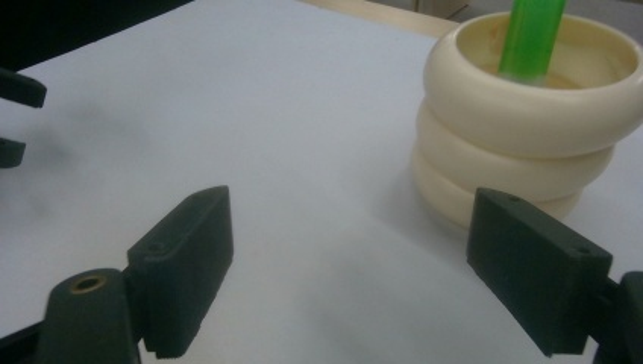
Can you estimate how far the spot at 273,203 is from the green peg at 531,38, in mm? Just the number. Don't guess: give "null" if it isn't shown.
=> 185
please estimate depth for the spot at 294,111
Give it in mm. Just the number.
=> 310
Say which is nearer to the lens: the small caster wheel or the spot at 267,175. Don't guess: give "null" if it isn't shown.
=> null
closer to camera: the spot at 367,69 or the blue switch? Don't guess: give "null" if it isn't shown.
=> null
